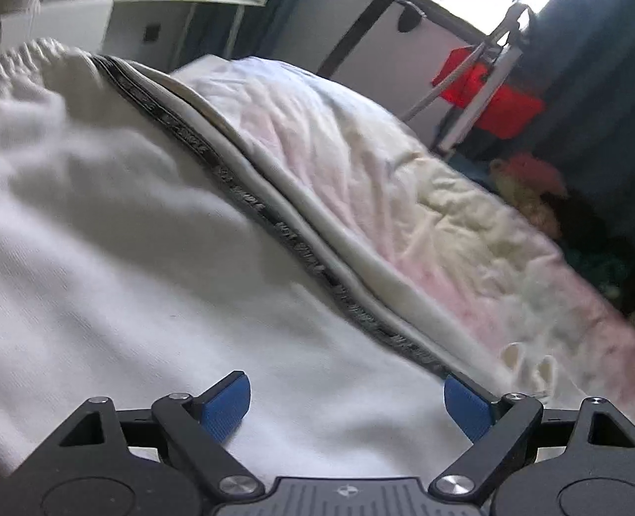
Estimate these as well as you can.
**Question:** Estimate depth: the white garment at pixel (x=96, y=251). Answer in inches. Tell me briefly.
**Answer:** Somewhere near 6.6 inches.

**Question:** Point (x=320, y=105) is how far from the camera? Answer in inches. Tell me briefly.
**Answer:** Maybe 18.4 inches.

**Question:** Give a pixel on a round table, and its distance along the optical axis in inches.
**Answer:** I don't see the round table anywhere in the frame.

